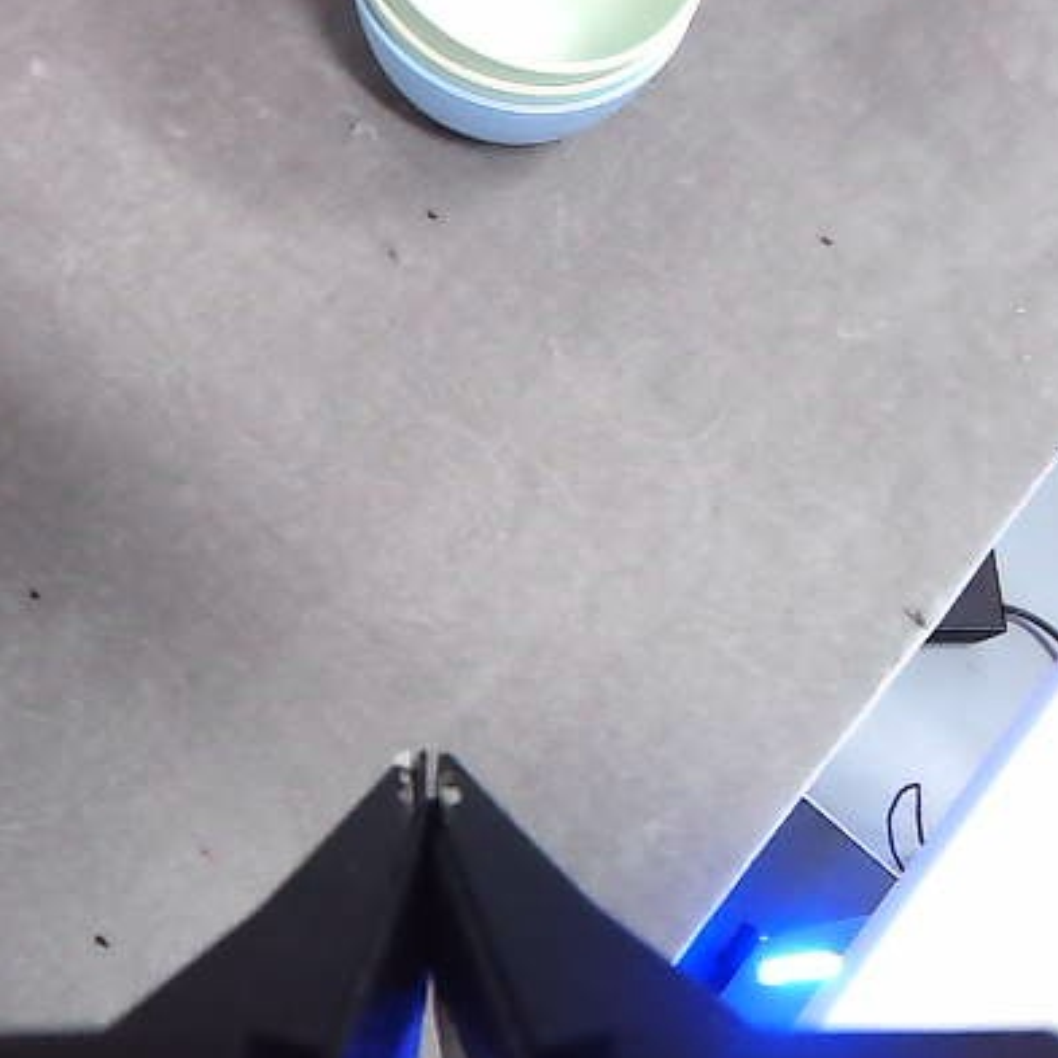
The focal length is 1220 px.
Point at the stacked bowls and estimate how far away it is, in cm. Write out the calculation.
Pixel: (534, 14)
Edges: (359, 24), (690, 24)
Apparent size = 690 - 359 = 331 px
Actual size: about 12.8 cm
Depth = focal length * actual size / apparent size = 1220 * 12.8 / 331 = 47.2 cm
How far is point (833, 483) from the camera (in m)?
0.488
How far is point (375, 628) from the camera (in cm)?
45.1
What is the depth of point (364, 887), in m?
0.099
